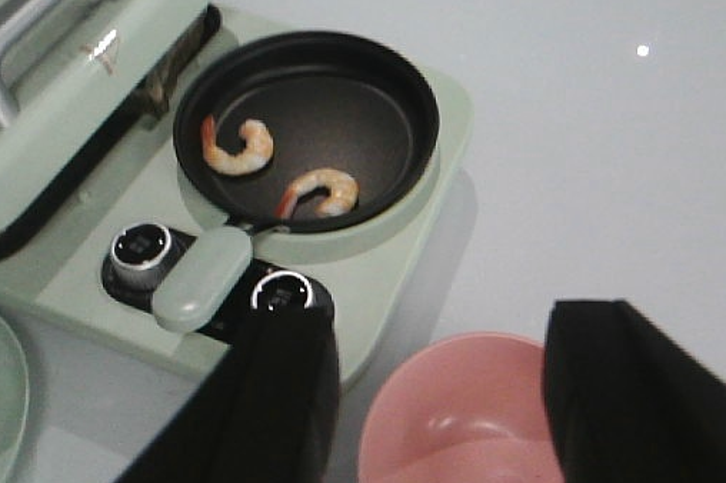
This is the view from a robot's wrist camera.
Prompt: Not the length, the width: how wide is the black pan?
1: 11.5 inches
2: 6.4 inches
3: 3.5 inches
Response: 2

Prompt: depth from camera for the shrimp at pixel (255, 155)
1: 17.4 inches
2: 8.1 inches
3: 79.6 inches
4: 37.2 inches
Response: 1

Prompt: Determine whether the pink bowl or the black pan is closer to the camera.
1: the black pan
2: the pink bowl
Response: 2

